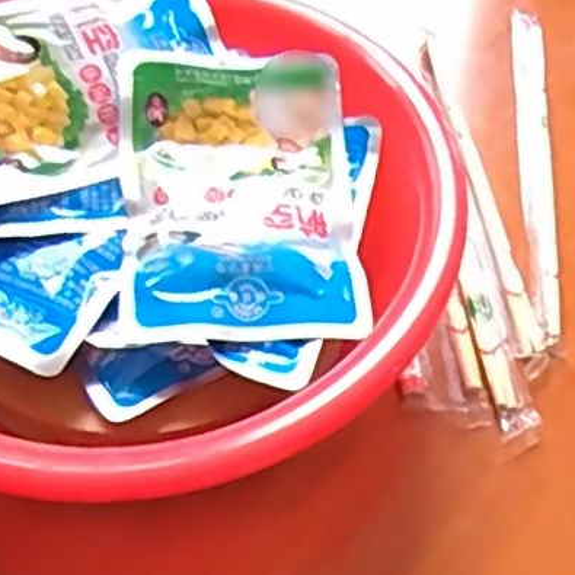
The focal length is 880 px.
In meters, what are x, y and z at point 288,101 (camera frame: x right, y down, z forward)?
(0.001, -0.075, 0.362)

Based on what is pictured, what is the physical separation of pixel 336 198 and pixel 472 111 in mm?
128

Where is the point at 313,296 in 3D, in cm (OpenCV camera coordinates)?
(0.9, 0.3, 31.5)

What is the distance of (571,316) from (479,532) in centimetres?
10.4

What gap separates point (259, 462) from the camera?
256 mm

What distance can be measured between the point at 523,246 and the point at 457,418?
88 millimetres

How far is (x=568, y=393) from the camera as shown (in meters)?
0.345

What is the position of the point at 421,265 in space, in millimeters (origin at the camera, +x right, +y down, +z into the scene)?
(45, -7, 299)

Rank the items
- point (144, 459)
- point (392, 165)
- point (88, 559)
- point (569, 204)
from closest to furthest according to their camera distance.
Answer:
point (144, 459) → point (88, 559) → point (392, 165) → point (569, 204)

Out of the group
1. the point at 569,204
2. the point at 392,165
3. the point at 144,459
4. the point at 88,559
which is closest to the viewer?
the point at 144,459

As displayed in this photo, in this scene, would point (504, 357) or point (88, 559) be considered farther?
point (504, 357)

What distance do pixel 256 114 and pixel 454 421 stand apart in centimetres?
14.5

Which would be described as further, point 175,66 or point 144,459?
point 175,66

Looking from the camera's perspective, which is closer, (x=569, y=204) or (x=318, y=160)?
(x=318, y=160)

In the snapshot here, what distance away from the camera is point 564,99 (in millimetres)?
444

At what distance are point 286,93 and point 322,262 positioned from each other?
0.268 ft

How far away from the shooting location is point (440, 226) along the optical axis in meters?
0.307

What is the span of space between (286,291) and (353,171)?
0.219 feet

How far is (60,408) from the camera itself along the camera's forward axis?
0.312m

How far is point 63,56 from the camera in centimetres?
35.3

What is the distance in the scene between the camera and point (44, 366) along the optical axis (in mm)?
304

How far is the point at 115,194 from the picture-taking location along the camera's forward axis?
0.338m

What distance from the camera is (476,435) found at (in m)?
0.336
